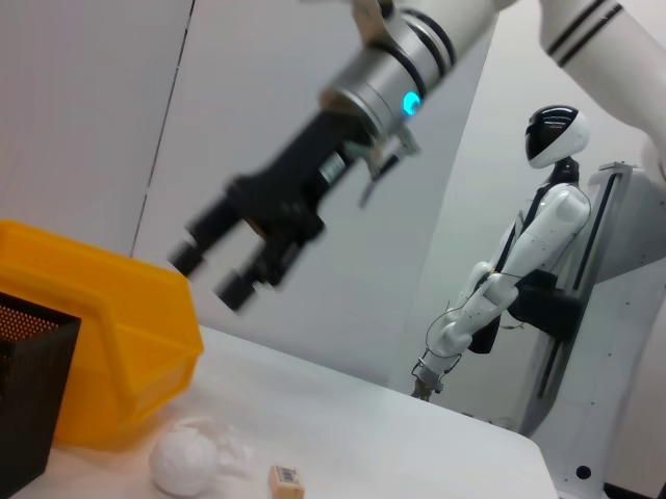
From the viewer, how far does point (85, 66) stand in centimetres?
70.6

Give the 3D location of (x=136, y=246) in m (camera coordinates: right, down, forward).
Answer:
(-0.278, -0.008, 0.936)

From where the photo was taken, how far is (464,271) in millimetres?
2625

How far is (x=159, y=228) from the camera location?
0.93 m

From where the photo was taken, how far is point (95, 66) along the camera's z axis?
2.371ft

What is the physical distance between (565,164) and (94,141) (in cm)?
176.4

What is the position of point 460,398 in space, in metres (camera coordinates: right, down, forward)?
(0.566, 0.619, 2.687)

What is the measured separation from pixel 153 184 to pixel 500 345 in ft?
6.67

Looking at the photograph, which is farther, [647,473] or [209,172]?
[647,473]

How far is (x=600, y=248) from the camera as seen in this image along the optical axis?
209.1 centimetres

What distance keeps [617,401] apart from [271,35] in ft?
5.96

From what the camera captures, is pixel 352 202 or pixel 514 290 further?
pixel 514 290

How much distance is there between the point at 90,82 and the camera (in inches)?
28.40

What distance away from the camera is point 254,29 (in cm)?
88.0

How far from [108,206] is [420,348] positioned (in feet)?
6.65

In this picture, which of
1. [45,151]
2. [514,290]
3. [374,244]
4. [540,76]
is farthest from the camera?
[540,76]

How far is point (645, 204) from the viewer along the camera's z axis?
2.07 metres
